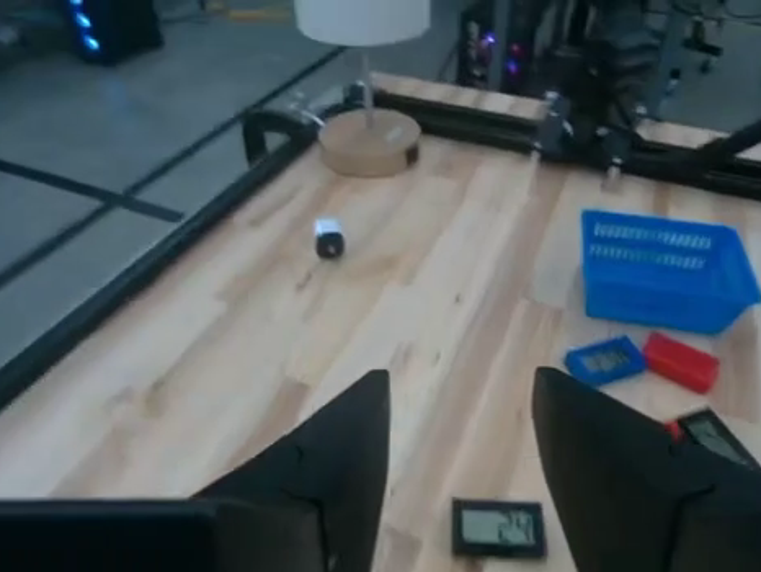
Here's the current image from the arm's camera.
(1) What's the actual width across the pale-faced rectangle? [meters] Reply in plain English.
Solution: Close to 0.036 meters.
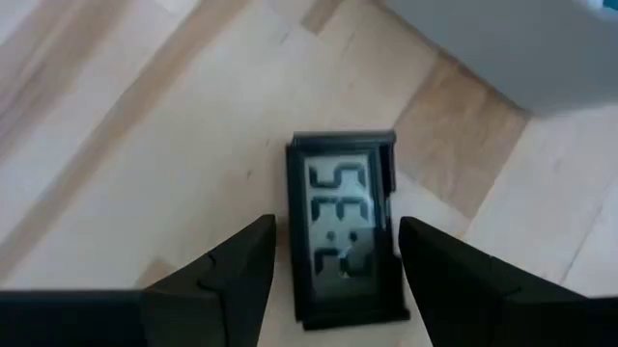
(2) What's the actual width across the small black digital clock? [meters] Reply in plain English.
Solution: Close to 0.034 meters.
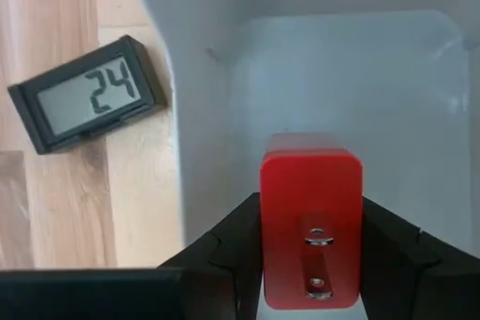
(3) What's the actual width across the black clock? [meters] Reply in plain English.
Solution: Close to 0.037 meters.
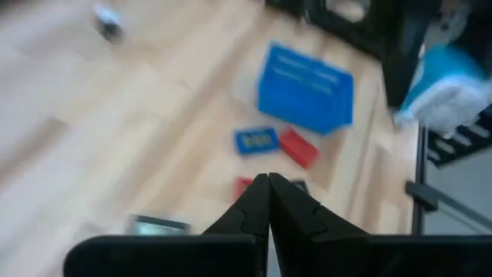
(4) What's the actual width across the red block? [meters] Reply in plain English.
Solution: Close to 0.037 meters.
